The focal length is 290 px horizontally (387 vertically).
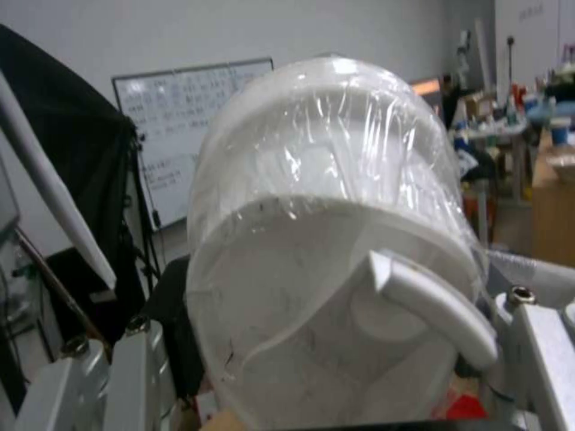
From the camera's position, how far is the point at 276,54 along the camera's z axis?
2721mm

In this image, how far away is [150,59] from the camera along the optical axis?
214.1 centimetres

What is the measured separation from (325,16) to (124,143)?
2643 mm

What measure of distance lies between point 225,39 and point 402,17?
2.473 m

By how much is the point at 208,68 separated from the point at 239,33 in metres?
0.387

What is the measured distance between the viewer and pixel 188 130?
2.363 metres

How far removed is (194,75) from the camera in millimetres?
2331

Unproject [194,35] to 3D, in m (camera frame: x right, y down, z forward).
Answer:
(-0.747, -1.110, 2.296)

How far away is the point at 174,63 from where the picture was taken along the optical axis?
7.332 feet

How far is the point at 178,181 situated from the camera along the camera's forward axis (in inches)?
92.09

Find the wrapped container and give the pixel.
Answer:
(324, 197)

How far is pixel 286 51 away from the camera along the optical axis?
2774 mm

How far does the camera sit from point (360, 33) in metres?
3.271

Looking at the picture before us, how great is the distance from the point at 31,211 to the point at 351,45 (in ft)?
10.036

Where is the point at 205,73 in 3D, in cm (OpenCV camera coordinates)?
(-67.9, -90.5, 236.7)
